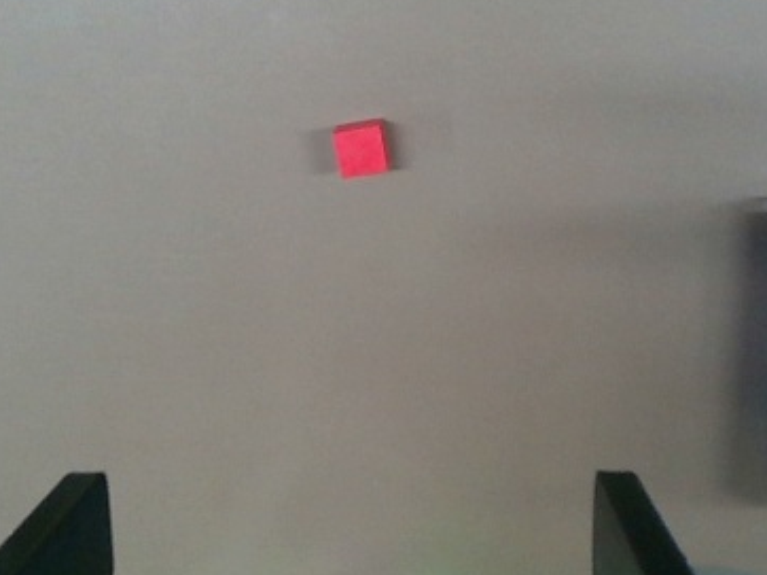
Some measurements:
The distance from the fingertips to the small red cube is 0.447 meters.
